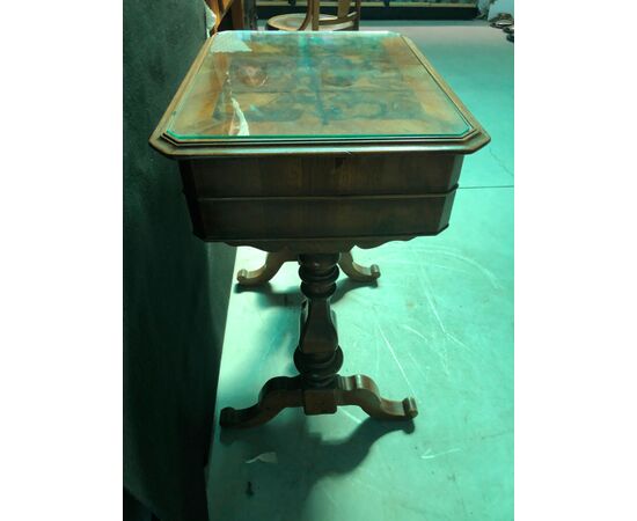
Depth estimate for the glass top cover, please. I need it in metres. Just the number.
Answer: 1.191
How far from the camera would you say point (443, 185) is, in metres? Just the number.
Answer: 1.101
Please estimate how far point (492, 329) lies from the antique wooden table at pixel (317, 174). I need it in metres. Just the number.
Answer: 1.021
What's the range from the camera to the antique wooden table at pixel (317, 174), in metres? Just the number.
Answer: 1.066
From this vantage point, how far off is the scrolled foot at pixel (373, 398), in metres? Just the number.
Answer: 1.581
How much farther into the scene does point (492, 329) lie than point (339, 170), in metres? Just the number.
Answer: 0.839
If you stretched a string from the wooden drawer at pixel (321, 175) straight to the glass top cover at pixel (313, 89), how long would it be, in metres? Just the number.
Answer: 0.206
